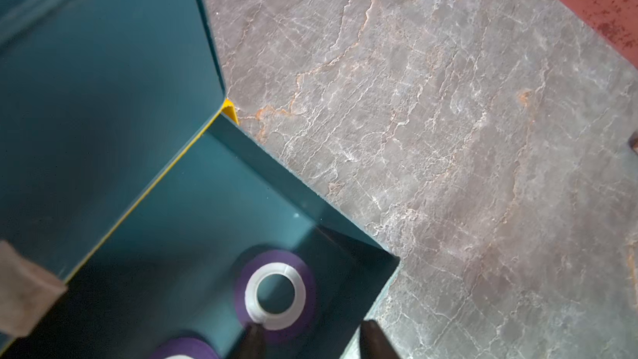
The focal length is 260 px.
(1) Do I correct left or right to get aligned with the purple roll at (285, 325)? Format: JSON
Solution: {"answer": "left"}
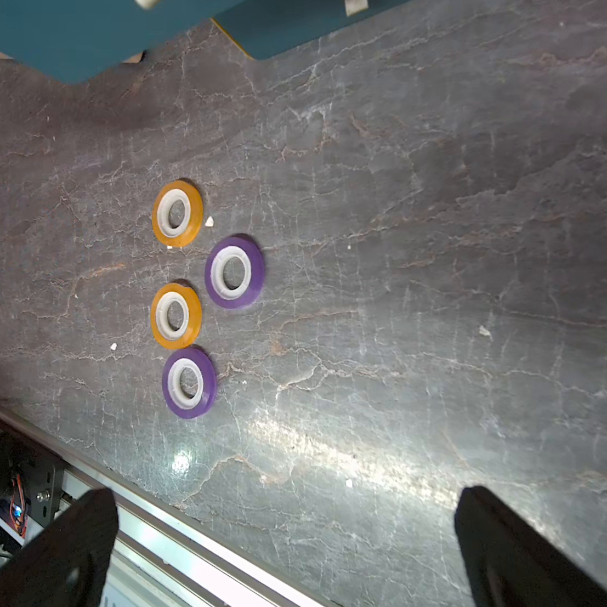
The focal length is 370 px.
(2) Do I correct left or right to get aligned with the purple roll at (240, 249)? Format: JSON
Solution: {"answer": "left"}
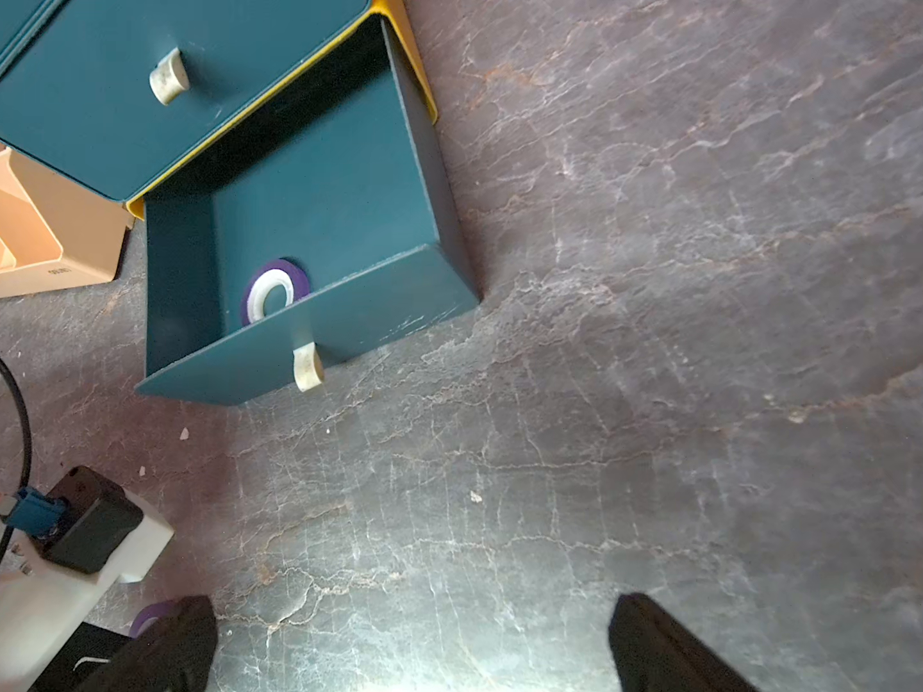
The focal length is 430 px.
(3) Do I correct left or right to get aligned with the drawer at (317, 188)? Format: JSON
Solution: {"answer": "left"}
